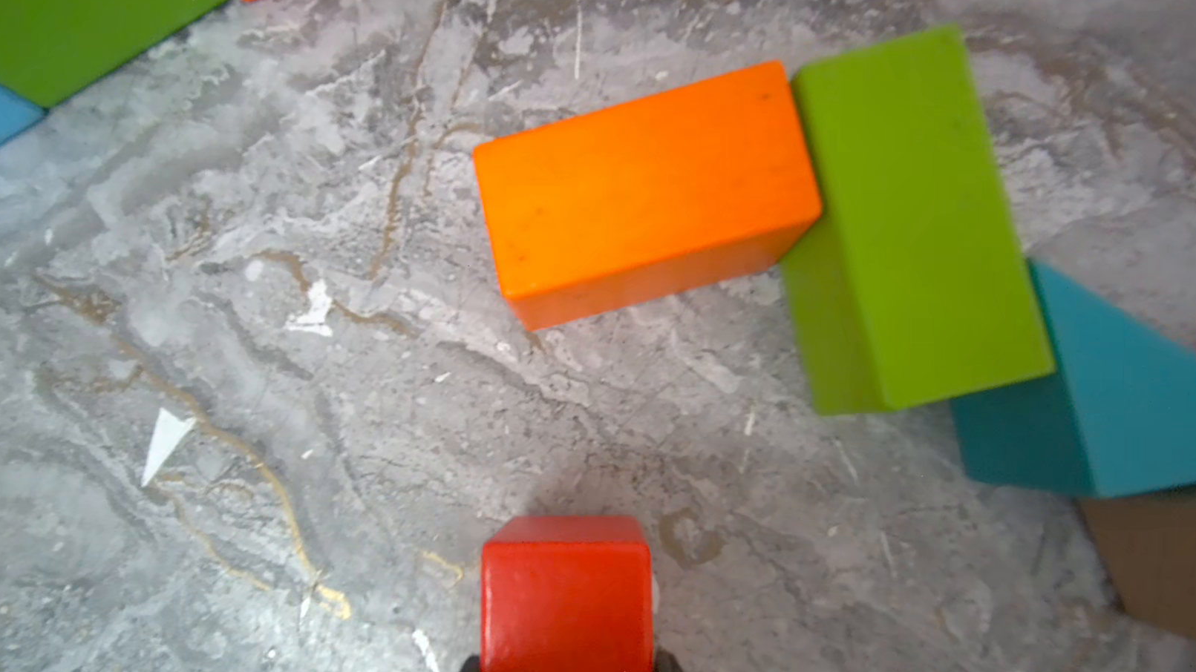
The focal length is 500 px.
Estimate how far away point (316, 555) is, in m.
0.122
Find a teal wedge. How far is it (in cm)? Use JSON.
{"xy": [1139, 401], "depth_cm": 8.4}
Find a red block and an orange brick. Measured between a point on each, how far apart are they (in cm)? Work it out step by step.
Red block: at (568, 626), depth: about 8.4 cm
Orange brick: at (645, 192), depth: about 9.1 cm
Gap across the image: about 7.3 cm
Depth gap = 9.1 - 8.4 = 0.7 cm
Straight-line distance = sqrt(gap across the image^2 + depth gap^2) = sqrt(7.3^2 + 0.7^2) = 7.3 cm
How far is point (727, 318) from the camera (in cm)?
11.8
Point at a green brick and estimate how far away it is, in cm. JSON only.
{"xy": [914, 217], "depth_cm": 8.7}
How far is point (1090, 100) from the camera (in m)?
0.116
